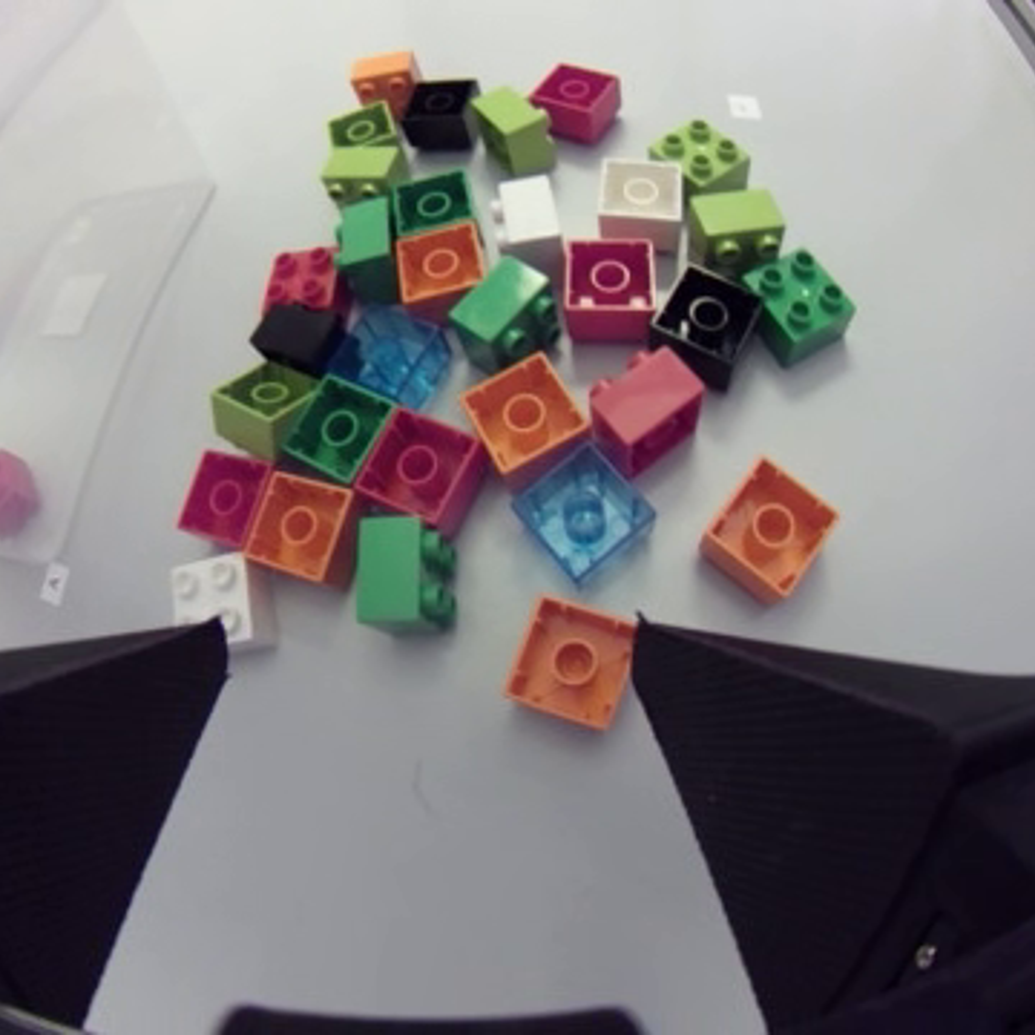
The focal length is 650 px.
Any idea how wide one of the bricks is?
1.4 in.

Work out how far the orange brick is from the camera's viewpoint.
7.2 in.

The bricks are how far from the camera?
8.2 in.

